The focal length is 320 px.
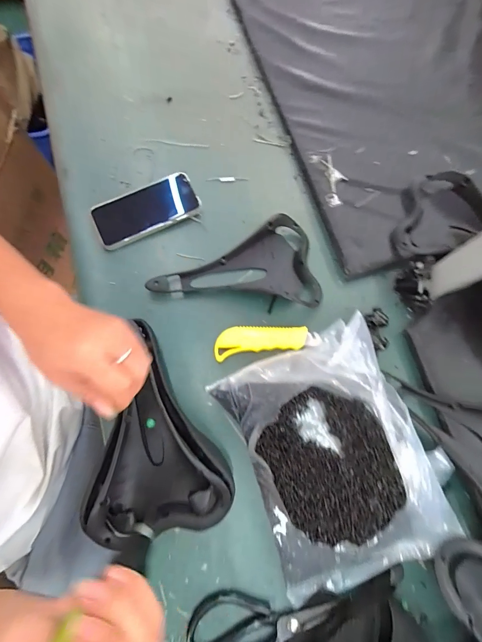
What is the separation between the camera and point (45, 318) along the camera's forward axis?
29.8cm

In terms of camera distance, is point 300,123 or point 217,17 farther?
point 217,17

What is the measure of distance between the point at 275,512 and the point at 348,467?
4.09 inches

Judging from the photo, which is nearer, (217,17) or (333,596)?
(333,596)

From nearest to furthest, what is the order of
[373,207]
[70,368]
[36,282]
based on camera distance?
[70,368]
[36,282]
[373,207]

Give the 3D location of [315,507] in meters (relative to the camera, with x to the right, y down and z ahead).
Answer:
(0.089, 0.223, 0.380)

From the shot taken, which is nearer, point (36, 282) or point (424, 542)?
point (36, 282)

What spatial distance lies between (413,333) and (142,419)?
1.263 ft

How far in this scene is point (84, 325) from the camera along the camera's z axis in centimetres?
30.7

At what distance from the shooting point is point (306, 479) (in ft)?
1.279

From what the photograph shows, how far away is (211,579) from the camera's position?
0.376 meters

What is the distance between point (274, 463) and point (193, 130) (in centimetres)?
54.1

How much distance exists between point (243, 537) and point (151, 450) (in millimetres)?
159

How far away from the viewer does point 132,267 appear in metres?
0.474

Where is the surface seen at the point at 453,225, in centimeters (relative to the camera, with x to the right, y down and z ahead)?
(33.1, -14.9, 49.6)

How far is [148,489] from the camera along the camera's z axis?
1.206 ft

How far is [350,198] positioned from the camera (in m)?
0.504

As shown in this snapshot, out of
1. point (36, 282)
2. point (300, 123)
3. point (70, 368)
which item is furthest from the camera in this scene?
point (300, 123)

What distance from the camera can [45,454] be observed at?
400 millimetres

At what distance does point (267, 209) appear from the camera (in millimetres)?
515

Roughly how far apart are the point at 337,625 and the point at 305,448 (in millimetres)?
187

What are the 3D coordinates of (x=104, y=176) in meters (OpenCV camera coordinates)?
(-0.223, -0.237, 0.520)

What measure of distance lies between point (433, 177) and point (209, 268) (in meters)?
0.376
